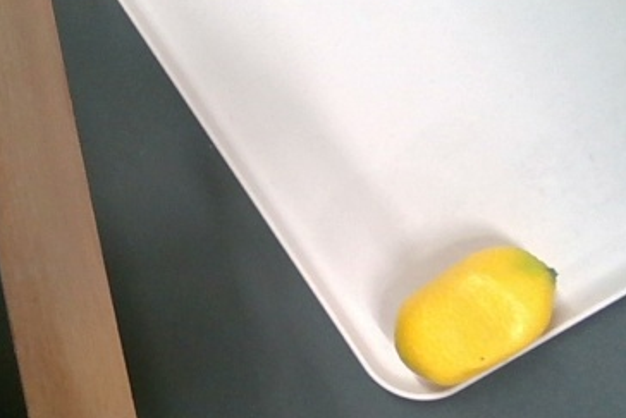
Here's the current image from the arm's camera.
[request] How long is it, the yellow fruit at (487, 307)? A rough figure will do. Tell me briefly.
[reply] Maybe 8cm.
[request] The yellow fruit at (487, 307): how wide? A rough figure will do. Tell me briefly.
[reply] I'd put it at 5cm.
